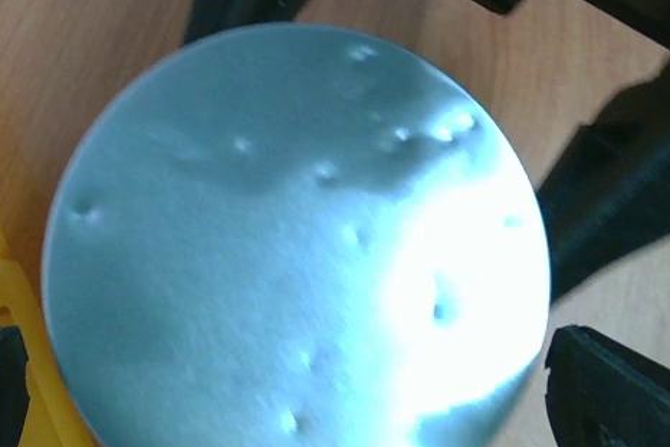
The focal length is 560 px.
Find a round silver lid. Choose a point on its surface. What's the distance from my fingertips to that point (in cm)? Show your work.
Where the fingertips would meet: at (286, 363), depth: about 9.5 cm
Round silver lid: at (295, 293), depth: about 8.9 cm
Forward = object depth - fingertip depth = 8.9 - 9.5 = -0.6 cm
Right of the fingertips: about 0.1 cm
Down from the fingertips: about -1.3 cm
Distance = sqrt(forward^2 + right^2 + down^2) = sqrt((-0.6)^2 + 0.1^2 + (-1.3)^2) = 1.4 cm
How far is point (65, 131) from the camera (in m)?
0.212
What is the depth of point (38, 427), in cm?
14.5
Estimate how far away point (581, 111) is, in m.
0.205
